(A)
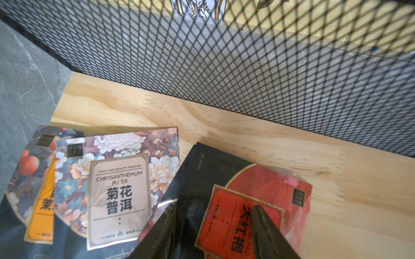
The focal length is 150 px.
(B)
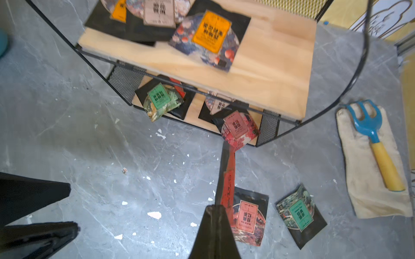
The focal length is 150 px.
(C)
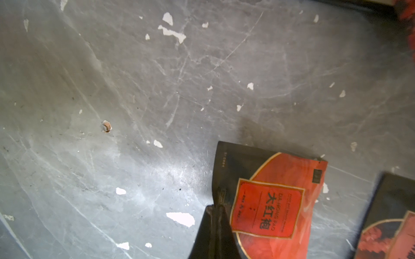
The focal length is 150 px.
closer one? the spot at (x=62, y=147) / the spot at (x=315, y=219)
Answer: The spot at (x=315, y=219) is closer.
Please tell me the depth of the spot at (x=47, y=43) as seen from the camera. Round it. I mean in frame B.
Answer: The camera is 35 centimetres from the spot at (x=47, y=43).
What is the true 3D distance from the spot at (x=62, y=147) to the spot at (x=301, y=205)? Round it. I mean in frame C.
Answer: The distance is about 21 centimetres.
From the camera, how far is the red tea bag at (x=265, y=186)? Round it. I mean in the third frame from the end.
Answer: Estimated at 10 centimetres.
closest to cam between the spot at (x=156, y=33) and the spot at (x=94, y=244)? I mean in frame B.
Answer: The spot at (x=156, y=33) is in front.
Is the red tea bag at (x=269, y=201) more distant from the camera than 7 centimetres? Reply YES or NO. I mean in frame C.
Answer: YES
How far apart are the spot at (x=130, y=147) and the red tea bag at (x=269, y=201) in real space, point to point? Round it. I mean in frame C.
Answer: Roughly 12 centimetres.
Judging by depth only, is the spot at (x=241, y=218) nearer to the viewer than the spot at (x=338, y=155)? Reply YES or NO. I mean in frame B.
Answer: YES
